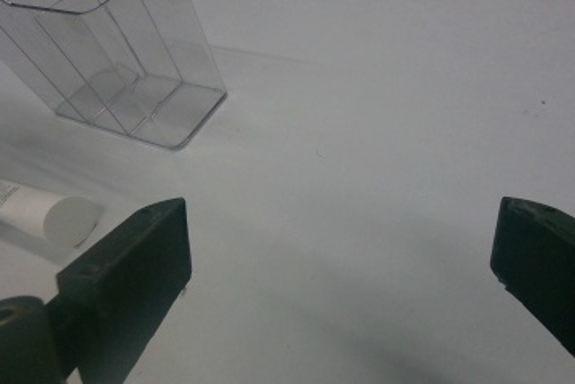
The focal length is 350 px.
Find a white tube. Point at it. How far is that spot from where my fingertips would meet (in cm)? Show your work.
Where the fingertips would meet: at (335, 211), depth ≈ 11.2 cm
White tube: at (58, 218), depth ≈ 16.9 cm
Ahead = object depth − fingertip depth = 16.9 − 11.2 = 5.7 cm
Right of the fingertips ≈ -13.1 cm
Down from the fingertips ≈ 0.7 cm
Total distance = √(ahead² + right² + down²) = √(5.7² + (-13.1)² + 0.7²) = 14.3 cm
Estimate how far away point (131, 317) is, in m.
0.068
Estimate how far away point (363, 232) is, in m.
0.163
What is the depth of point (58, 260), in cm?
17.9
